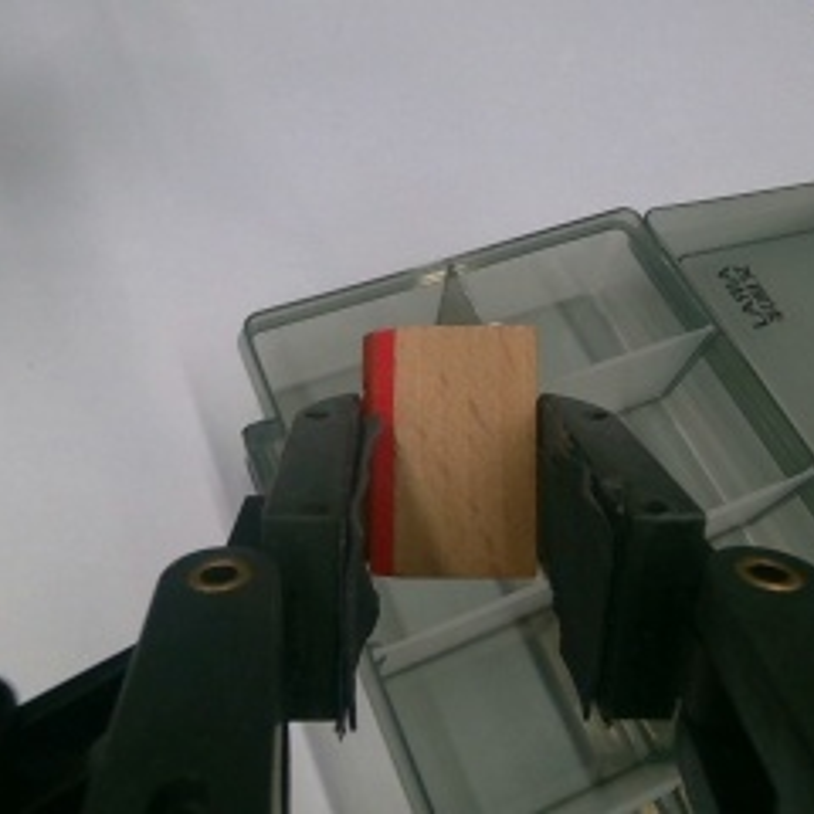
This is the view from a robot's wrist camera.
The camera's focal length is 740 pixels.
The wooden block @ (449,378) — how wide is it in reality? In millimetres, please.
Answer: 20 millimetres.
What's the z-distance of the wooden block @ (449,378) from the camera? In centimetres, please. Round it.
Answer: 9 centimetres.
